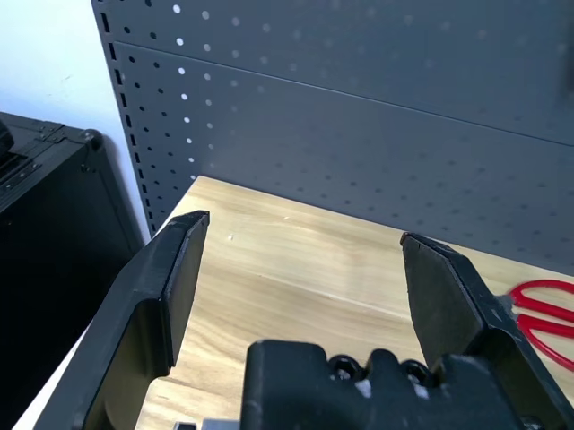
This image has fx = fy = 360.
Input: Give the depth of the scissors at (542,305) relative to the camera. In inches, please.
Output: about 11.2 in
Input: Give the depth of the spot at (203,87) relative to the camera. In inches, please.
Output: about 11.9 in
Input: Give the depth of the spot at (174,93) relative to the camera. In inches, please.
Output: about 12.3 in
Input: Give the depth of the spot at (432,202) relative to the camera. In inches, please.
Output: about 12.7 in
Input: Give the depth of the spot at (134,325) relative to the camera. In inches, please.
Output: about 2.8 in
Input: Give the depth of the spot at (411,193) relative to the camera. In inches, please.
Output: about 12.7 in
